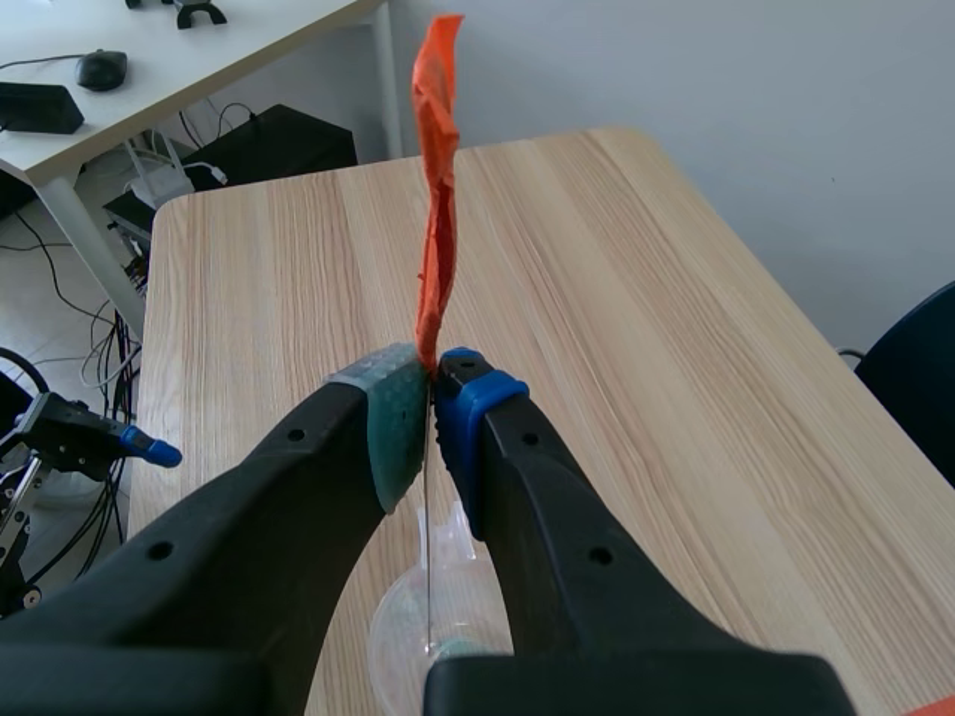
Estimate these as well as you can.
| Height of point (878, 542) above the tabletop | 0 mm |
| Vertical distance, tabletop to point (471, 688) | 361 mm |
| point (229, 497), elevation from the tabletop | 342 mm |
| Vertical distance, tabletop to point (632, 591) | 347 mm |
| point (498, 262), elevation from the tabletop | 0 mm |
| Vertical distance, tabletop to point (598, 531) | 342 mm |
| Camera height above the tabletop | 409 mm |
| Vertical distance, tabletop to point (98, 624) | 352 mm |
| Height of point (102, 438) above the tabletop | 118 mm |
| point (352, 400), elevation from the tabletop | 328 mm |
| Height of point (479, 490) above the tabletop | 312 mm |
